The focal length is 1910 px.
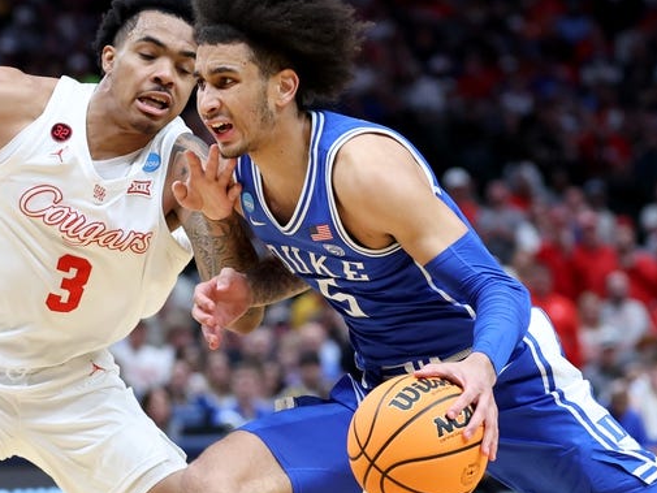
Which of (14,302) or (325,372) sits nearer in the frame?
(14,302)

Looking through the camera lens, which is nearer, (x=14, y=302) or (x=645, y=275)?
(x=14, y=302)

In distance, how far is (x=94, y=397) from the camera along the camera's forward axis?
513 cm

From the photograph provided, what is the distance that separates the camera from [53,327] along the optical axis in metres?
5.10

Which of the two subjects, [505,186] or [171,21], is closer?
[171,21]

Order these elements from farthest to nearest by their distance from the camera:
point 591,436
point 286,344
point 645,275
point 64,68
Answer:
1. point 64,68
2. point 645,275
3. point 286,344
4. point 591,436

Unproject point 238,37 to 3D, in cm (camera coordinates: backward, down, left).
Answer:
(-456, -50, 21)

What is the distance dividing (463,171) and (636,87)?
4.31 meters

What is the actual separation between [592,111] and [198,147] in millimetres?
19443

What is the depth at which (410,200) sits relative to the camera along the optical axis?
4.45 m

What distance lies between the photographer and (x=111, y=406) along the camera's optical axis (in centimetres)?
513

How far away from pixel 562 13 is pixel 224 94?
2168 centimetres

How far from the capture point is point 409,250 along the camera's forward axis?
14.8 ft

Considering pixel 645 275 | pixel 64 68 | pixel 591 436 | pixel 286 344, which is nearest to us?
pixel 591 436

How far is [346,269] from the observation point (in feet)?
15.3

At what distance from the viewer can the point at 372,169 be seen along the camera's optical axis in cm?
449

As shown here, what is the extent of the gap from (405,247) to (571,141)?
1898 cm

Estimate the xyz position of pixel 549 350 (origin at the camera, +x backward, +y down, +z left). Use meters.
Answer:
(-4.85, 0.26, -0.56)

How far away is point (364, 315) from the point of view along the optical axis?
15.8 feet

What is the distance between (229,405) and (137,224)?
28.7 ft

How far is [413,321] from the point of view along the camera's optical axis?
4.79m

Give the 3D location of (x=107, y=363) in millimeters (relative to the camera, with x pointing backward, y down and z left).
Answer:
(-5275, 325, 614)

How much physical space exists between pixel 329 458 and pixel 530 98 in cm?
1984
